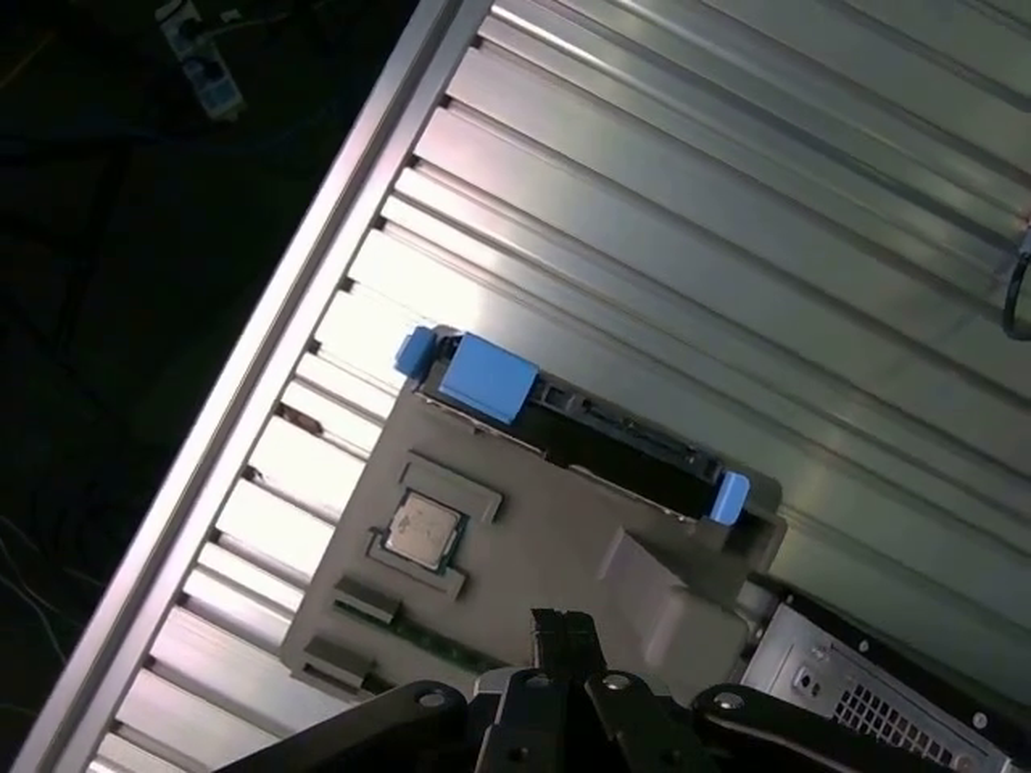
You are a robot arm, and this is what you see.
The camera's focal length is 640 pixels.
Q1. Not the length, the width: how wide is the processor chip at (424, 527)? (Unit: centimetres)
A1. 4 centimetres.

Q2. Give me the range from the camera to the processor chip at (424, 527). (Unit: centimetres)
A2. 34 centimetres.

